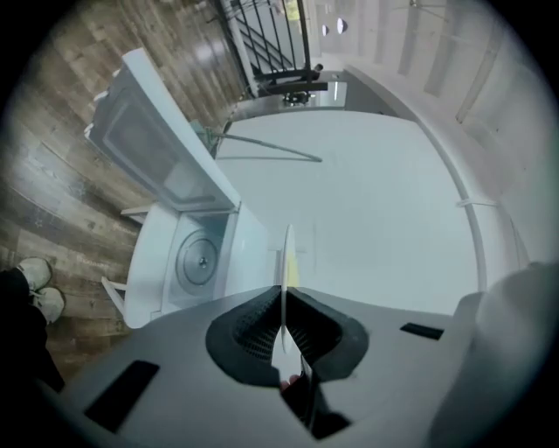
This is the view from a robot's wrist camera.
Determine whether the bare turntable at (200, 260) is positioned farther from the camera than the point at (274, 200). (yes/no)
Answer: no
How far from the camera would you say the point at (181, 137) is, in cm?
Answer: 14 centimeters
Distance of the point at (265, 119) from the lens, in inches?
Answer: 42 inches
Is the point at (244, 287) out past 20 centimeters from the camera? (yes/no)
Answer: yes
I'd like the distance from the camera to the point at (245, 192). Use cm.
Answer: 77 centimeters
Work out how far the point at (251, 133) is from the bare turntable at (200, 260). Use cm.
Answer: 109 centimeters
